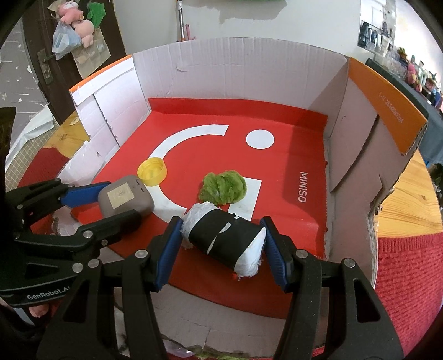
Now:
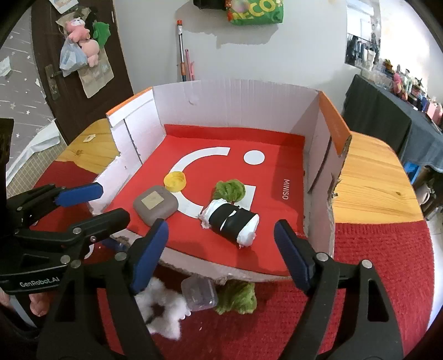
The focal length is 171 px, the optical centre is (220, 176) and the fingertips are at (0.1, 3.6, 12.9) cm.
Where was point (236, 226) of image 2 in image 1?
[231, 249]
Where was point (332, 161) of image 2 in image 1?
[381, 157]
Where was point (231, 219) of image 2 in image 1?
[224, 237]
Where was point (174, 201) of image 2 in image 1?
[147, 200]
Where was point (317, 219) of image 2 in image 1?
[345, 236]
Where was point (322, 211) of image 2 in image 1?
[357, 227]
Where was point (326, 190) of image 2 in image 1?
[366, 198]
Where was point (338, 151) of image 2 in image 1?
[400, 146]
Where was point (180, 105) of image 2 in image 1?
[166, 74]
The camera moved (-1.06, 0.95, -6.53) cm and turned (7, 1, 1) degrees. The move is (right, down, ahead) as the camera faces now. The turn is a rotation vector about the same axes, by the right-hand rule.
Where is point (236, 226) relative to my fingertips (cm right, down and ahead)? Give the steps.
In image 1: (231, 249)
Lens distortion: small
Without the rotation = (231, 249) rotated by (-7, -1, -1) degrees = (230, 275)
Disparity in y = 275 - 226 = 49 px
Pixels from centre = 275 - 176 = 99 px
Depth = (focal length · move down - pixels from centre · move ahead) / disparity = (171 · 0.95 - 99 · (-6.53)) / 49 = (162.45 - (-646.47)) / 49 = 808.92 / 49 = 16.5 cm
Right of the camera ≈ 1.6 cm
Down from the camera ≈ 5.0 cm
From the fingertips = (right, down, depth) - fingertips = (1.6, 5.0, 16.5) - (0.1, 3.6, 12.9) = (1.5, 1.4, 3.6) cm
Between the fingers? no
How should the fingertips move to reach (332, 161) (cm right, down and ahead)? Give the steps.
In image 1: (381, 157)
Lens distortion: too large to triangulate
Depth by eye ≈ 13.8 cm
Right of the camera ≈ 10.8 cm
Down from the camera ≈ -1.5 cm
From the fingertips = (right, down, depth) - fingertips = (10.8, -1.5, 13.8) - (0.1, 3.6, 12.9) = (10.7, -5.1, 0.9) cm
Between the fingers? no
